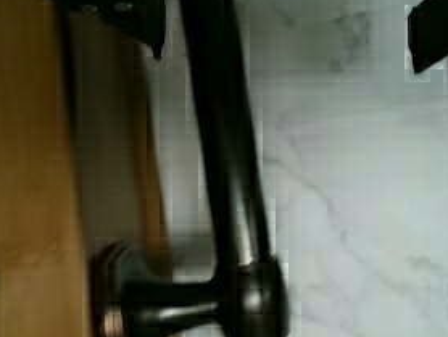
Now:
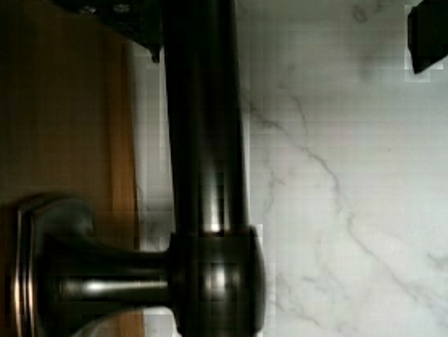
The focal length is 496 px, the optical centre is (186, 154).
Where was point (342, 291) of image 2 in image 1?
[342, 293]
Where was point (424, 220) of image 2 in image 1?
[402, 229]
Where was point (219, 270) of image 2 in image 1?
[254, 294]
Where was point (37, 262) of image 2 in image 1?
[120, 301]
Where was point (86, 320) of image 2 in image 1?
out of view
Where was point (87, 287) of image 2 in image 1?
[156, 315]
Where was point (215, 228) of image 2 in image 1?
[248, 261]
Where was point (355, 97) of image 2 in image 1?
[338, 134]
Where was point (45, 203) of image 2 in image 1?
[116, 254]
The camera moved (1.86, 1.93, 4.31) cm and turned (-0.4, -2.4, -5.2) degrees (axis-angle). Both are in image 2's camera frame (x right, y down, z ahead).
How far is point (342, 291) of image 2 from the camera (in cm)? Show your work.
In image 1: (342, 293)
Lens distortion: small
With the camera's turn undone = (342, 293) rotated by (0.4, 2.4, 5.2) degrees = (351, 306)
Disparity in y = 306 − 291 = 15 px
Pixels from centre = 306 − 154 = 152 px
Depth = (focal length × move down − pixels from centre × move ahead) / disparity = (496 × 1.93 − 152 × 4.31) / 15 = (957.28 − 655.12) / 15 = 302.16 / 15 = 20.1 cm
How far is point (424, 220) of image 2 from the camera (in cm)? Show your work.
In image 1: (402, 229)
Lens distortion: small
With the camera's turn undone = (402, 229) rotated by (0.4, 2.4, 5.2) degrees = (419, 247)
Disparity in y = 247 − 220 = 27 px
Pixels from centre = 247 − 154 = 93 px
Depth = (focal length × move down − pixels from centre × move ahead) / disparity = (496 × 1.93 − 93 × 4.31) / 27 = (957.28 − 400.83) / 27 = 556.45 / 27 = 20.6 cm
